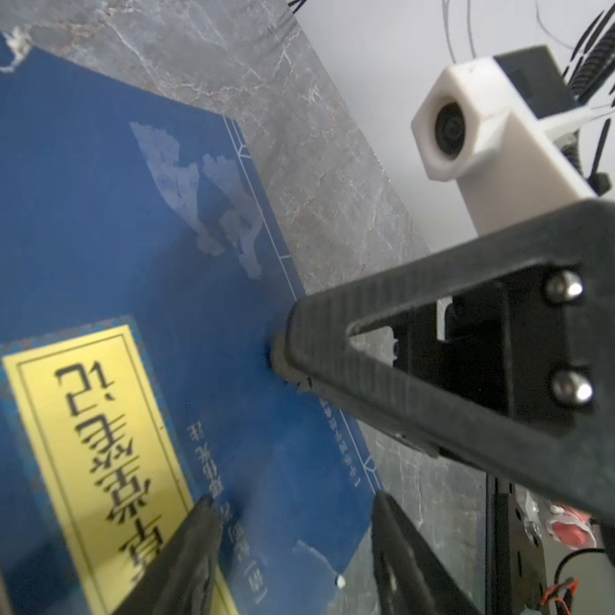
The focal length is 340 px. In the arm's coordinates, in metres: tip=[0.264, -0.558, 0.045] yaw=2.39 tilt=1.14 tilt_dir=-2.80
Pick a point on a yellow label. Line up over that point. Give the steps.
Yellow label: at (91, 415)
Where the gripper would land: (238, 511)
Error right in the image ≈ -0.050 m
Error up in the image ≈ 0.021 m
Image right, in the arm's axes = (cos(yaw), sin(yaw)) = (cos(2.39), sin(2.39)) = (-0.731, 0.683)
Image up, in the arm's axes = (-sin(yaw), cos(yaw)) = (-0.683, -0.731)
Move = error right × image right + error up × image up = -0.050 × (-0.731, 0.683) + 0.021 × (-0.683, -0.731) = (0.022, -0.050) m
New position = tip + move = (0.264, -0.558) + (0.022, -0.050) = (0.286, -0.608) m
Distance to move = √(0.022² + (-0.050)²) = 0.055 m
Lined up before the move (within 0.02 m)? 0.055 ≥ 0.02, so no
